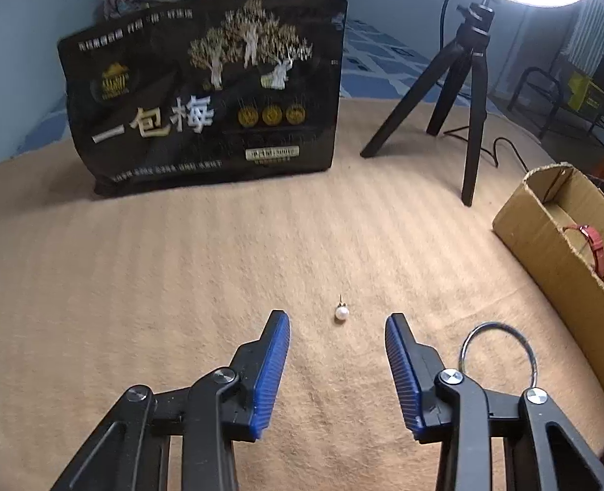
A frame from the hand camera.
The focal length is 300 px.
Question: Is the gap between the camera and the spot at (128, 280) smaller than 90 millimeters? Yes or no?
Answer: no

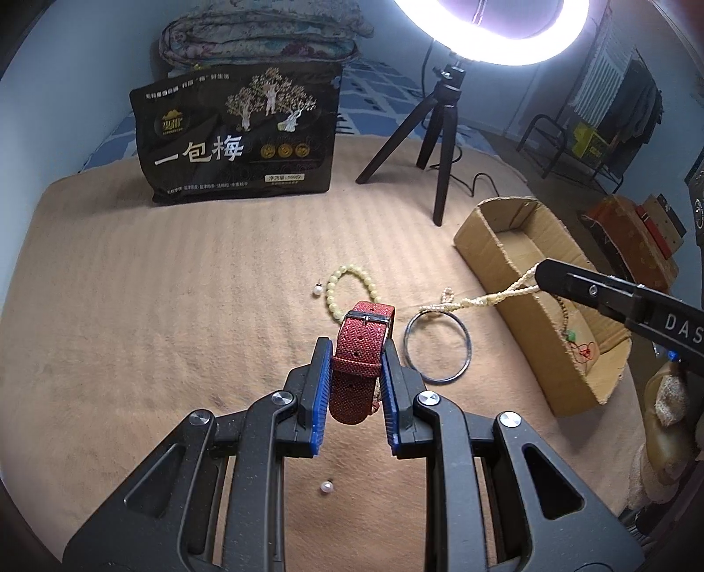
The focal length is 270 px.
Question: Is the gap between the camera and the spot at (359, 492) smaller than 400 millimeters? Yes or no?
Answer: yes

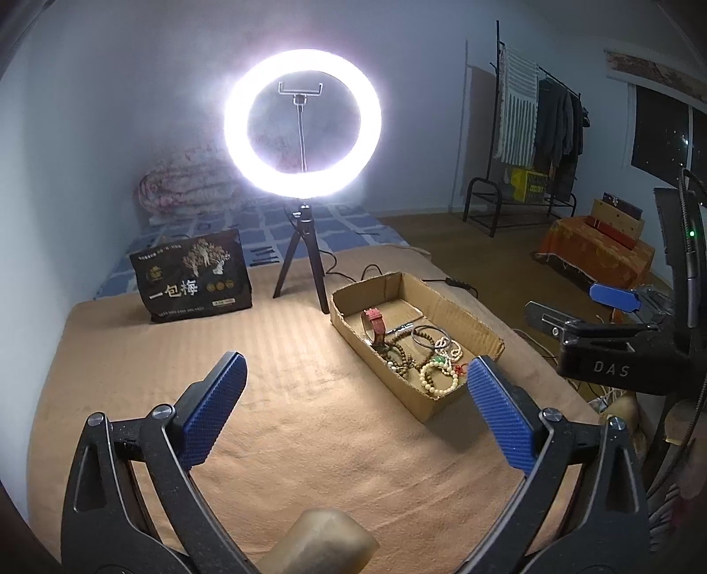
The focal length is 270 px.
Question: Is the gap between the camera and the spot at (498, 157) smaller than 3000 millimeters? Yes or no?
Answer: yes

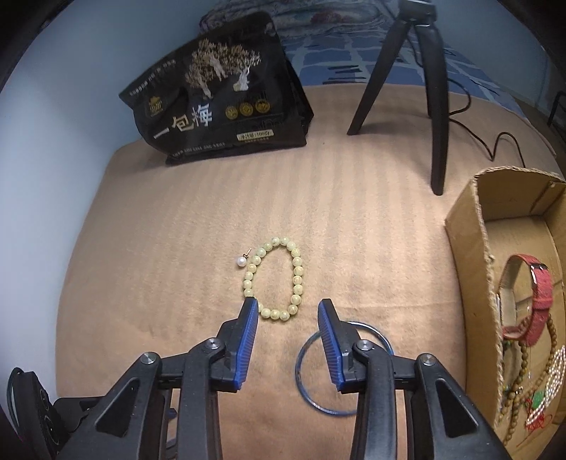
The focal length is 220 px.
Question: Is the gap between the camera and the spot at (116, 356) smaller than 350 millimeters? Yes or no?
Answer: yes

